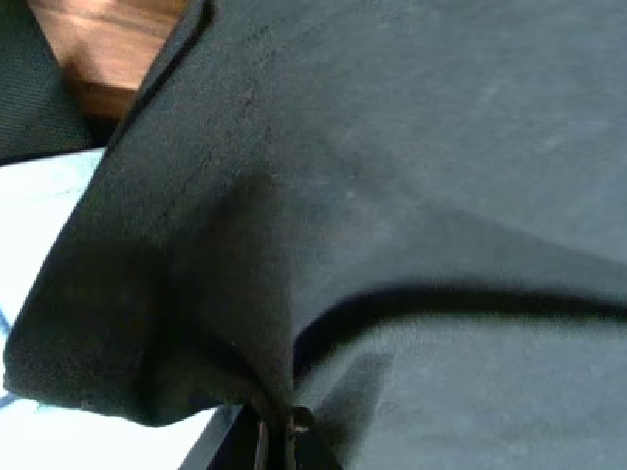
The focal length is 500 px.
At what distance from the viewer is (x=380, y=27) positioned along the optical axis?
143 mm

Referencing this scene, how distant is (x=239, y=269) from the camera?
0.538 feet

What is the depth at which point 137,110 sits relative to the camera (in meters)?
0.131

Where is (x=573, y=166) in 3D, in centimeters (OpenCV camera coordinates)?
(9.0, -2.4, 18.1)

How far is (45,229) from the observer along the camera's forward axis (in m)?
0.129

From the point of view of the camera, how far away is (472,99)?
0.528 ft

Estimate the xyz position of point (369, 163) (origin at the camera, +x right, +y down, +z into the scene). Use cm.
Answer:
(1.8, -2.3, 16.6)

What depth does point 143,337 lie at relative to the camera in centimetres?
15.2

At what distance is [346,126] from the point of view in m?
0.158

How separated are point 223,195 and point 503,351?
0.459 feet

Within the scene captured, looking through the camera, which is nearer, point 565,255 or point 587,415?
point 565,255

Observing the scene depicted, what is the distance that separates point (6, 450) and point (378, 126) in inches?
6.43

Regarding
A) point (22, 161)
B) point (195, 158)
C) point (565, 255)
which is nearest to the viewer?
point (22, 161)

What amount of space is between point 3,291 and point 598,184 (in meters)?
0.199

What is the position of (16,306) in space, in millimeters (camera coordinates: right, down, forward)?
(-86, 21, 139)

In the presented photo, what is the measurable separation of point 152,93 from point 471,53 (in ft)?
0.303

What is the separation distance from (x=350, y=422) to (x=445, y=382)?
0.043 metres

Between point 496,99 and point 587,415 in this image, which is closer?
point 496,99

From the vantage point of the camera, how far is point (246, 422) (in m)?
0.080

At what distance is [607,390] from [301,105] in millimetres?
204

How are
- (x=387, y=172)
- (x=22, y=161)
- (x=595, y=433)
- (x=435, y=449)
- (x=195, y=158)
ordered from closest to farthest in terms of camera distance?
(x=22, y=161), (x=195, y=158), (x=387, y=172), (x=435, y=449), (x=595, y=433)

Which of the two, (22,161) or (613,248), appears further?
(613,248)

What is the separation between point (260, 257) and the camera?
168 millimetres
